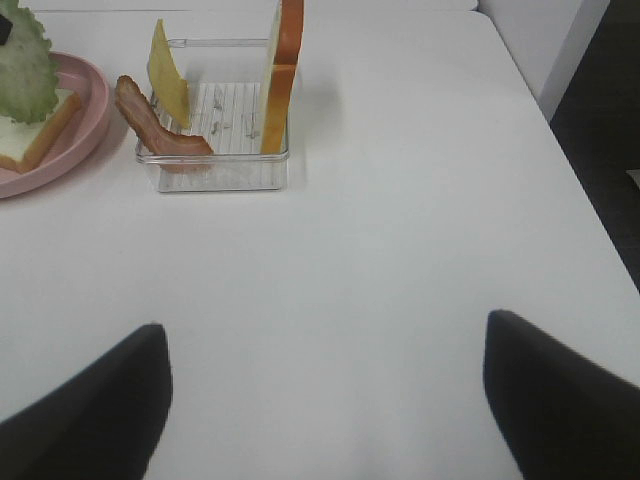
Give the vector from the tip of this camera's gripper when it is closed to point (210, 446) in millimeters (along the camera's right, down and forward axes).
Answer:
(-71, 115, 207)

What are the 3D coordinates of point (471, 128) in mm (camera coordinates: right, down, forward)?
(163, -101, 538)

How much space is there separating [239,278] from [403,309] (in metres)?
0.135

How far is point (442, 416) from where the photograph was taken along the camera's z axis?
343mm

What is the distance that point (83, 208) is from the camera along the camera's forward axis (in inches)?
17.93

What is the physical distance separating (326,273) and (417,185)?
136mm

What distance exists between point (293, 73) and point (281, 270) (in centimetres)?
16.8

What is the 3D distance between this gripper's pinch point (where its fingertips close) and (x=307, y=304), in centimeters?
27.8

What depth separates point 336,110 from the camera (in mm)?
552

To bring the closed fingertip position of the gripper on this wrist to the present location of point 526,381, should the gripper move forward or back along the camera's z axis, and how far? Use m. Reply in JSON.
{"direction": "back", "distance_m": 0.021}

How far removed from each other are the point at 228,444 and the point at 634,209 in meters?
1.563

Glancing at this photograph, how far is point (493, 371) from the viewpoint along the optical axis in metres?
0.115

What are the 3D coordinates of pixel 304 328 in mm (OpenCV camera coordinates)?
(-12, 81, 382)

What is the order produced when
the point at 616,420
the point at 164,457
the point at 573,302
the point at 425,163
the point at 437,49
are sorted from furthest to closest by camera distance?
the point at 437,49 > the point at 425,163 > the point at 573,302 > the point at 164,457 > the point at 616,420

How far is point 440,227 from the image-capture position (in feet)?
1.477

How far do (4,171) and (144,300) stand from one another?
0.682 ft

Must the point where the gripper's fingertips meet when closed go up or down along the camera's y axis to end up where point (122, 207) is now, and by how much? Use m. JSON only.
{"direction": "up", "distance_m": 0.045}

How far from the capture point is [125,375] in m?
0.094

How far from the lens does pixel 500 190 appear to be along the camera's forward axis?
48.1cm

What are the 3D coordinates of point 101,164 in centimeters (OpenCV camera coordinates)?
(-21.3, -5.6, 49.1)

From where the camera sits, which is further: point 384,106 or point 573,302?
point 384,106

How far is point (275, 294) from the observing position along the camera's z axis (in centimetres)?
40.1

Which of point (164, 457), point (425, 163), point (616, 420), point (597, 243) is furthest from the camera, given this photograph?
point (425, 163)

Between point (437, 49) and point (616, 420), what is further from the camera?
point (437, 49)

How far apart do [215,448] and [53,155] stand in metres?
0.327

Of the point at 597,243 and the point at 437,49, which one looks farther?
the point at 437,49

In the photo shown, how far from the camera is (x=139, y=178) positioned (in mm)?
480
